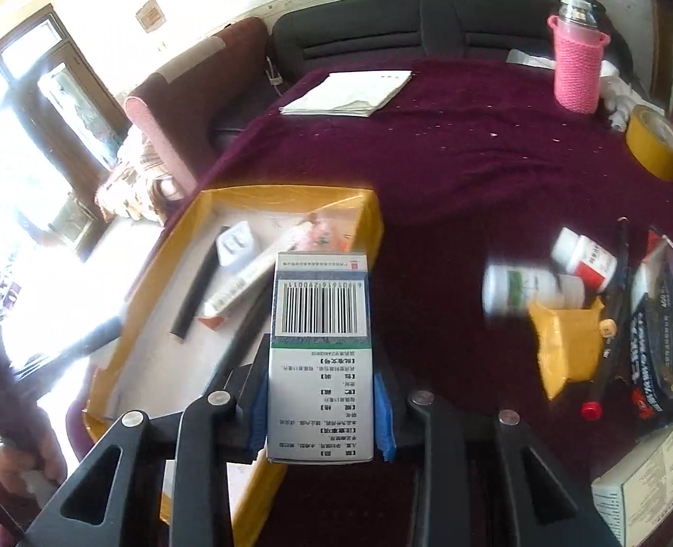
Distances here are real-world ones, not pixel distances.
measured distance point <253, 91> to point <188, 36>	41.2 inches.
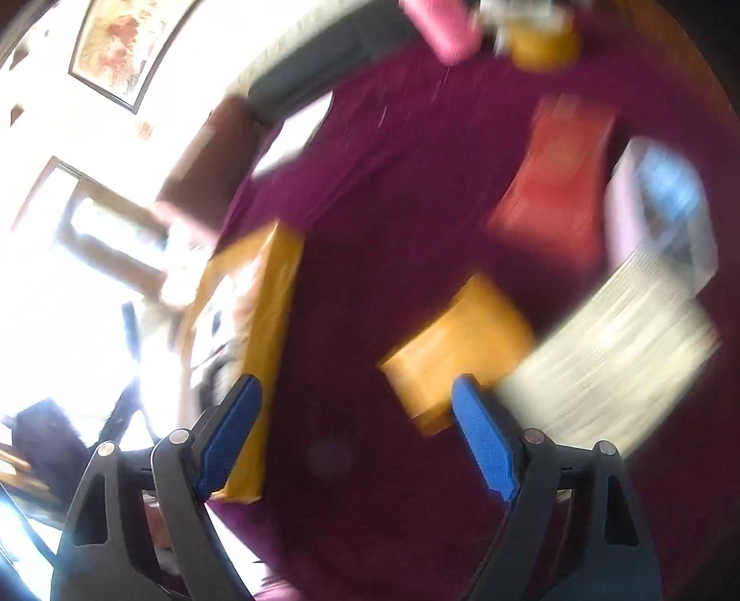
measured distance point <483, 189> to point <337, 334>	7.2 inches.
